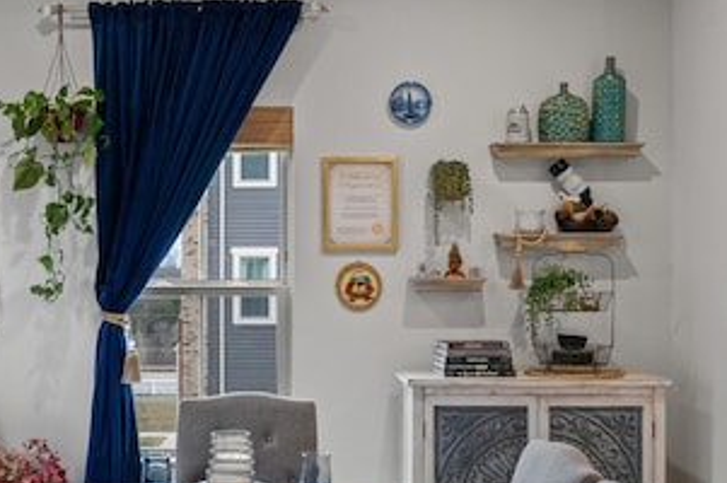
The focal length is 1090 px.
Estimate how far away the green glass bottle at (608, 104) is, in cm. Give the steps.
Opposite edges: (610, 55), (607, 143)
Actual size ≈ 36.1 cm
Apparent size = √((610 - 607)² + (143 - 55)²) = 88 px
Depth = focal length · actual size / apparent size = 1090 · 36.1 / 88 = 447.1 cm
